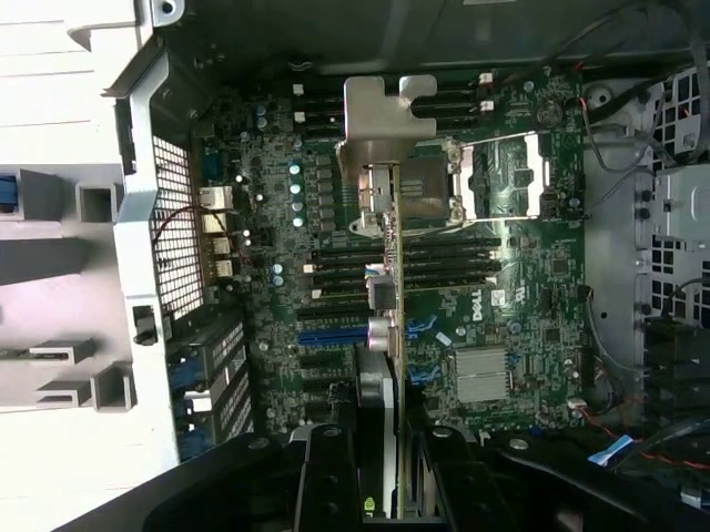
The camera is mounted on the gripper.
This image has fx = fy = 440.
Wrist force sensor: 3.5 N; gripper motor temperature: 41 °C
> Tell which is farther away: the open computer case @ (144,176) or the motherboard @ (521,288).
the motherboard
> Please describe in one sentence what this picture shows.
A gripper holds an expansion card edge-on above the green motherboard inside an open computer case.
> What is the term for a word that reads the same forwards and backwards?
Such a word is called a palindrome.
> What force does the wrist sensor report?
3.5 N
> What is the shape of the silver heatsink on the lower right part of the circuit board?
Roughly square
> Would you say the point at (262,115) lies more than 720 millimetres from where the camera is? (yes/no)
no
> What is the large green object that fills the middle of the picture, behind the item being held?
A computer motherboard
